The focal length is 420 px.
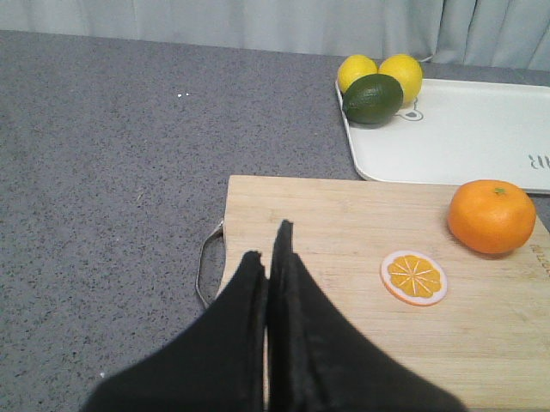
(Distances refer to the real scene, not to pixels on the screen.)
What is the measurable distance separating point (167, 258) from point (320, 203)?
0.526 ft

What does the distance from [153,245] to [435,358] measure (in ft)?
0.846

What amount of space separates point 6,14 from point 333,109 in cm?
56.6

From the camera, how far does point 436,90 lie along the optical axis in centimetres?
67.5

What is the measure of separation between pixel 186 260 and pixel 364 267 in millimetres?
161

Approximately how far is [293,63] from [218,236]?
0.412 metres

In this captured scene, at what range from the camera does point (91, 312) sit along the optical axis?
34.1cm

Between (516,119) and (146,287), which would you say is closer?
(146,287)

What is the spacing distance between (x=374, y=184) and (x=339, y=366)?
412 millimetres

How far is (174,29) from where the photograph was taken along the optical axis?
2.377 ft

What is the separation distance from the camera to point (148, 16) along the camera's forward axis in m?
0.709

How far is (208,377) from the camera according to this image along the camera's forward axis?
60mm

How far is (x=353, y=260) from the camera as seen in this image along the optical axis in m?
0.383

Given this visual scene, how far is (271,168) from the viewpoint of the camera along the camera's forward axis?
497 mm

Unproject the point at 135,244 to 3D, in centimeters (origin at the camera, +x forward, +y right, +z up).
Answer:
(39.7, -13.2, -5.4)

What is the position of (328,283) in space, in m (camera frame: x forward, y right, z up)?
(0.361, 0.045, -0.083)

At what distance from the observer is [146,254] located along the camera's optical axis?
0.388 metres

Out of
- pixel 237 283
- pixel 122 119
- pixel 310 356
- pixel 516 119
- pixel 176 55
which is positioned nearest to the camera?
pixel 310 356

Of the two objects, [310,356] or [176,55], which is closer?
[310,356]

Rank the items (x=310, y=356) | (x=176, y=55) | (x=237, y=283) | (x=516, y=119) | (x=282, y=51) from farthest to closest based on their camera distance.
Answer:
1. (x=282, y=51)
2. (x=176, y=55)
3. (x=516, y=119)
4. (x=237, y=283)
5. (x=310, y=356)

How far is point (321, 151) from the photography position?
531mm

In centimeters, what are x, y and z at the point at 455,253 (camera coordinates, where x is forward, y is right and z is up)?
(40.0, 17.0, -6.3)

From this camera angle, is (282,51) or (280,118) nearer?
(280,118)
